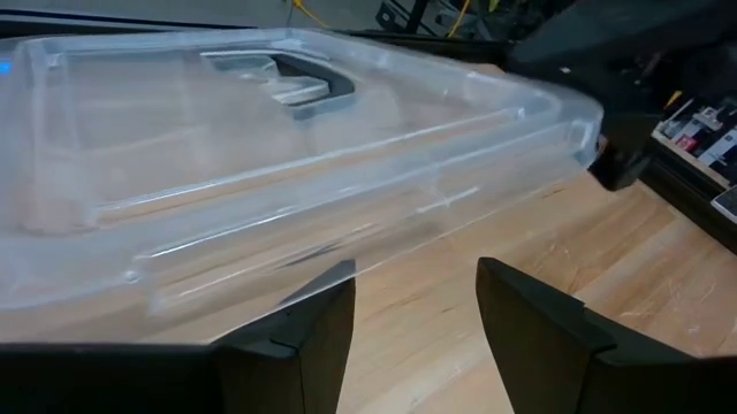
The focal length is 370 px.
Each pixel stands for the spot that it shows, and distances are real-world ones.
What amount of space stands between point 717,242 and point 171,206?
17.67 inches

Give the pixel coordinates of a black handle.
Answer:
(340, 84)

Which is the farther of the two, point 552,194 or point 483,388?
point 552,194

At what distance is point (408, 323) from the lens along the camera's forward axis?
0.180 metres

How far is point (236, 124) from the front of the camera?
0.241 m

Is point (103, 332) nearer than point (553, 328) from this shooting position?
No

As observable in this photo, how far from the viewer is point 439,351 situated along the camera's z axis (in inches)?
6.89

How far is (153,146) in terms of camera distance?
0.209 metres

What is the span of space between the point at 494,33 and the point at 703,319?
98.54 inches

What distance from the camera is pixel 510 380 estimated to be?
0.082m

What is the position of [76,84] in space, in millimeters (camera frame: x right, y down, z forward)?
(-177, -76, 221)

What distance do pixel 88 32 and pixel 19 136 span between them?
0.107 metres

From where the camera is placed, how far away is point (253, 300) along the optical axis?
0.538 feet

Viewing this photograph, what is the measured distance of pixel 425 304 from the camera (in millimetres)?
191

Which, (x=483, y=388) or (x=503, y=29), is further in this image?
(x=503, y=29)

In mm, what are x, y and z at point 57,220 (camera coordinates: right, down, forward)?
(-137, 4, 161)

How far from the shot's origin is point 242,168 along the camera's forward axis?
213mm

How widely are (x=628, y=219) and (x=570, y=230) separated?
0.081m
